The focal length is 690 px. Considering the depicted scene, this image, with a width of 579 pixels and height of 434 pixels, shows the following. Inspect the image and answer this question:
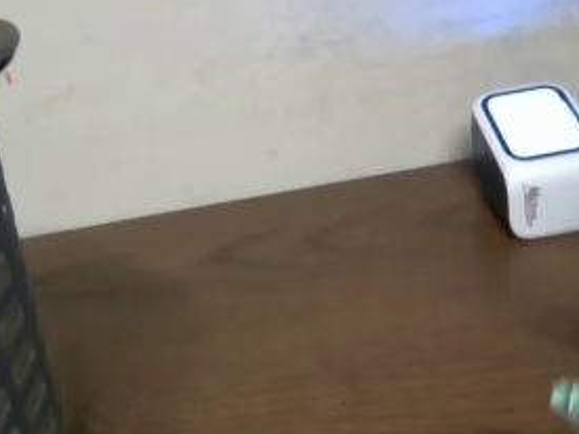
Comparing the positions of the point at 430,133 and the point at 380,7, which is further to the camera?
the point at 430,133

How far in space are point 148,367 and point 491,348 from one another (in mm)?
245

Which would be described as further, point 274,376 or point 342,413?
point 274,376

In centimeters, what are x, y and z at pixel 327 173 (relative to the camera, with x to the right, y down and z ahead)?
(3.7, -4.4, 70.0)

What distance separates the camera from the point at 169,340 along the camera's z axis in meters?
0.525

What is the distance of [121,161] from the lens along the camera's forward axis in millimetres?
671

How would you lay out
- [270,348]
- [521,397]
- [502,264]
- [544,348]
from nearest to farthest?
[521,397]
[544,348]
[270,348]
[502,264]

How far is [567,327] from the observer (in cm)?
47.9

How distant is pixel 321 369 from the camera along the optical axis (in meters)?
0.476

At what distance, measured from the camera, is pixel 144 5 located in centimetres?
60.4

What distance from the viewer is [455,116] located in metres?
0.684

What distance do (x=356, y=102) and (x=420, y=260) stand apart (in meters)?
0.180

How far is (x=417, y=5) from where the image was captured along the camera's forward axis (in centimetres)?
62.8

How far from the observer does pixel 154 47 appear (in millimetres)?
622

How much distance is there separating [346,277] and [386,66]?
21.5 centimetres

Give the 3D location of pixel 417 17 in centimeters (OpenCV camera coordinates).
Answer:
(11.6, -18.2, 63.4)

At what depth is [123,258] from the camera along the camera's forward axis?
638mm

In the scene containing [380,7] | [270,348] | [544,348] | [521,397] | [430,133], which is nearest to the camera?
[521,397]

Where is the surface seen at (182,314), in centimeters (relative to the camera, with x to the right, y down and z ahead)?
(-8.8, 8.0, 55.2)

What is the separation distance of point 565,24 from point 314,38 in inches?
9.21

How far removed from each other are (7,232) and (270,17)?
39.1 centimetres

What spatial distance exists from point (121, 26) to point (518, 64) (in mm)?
375
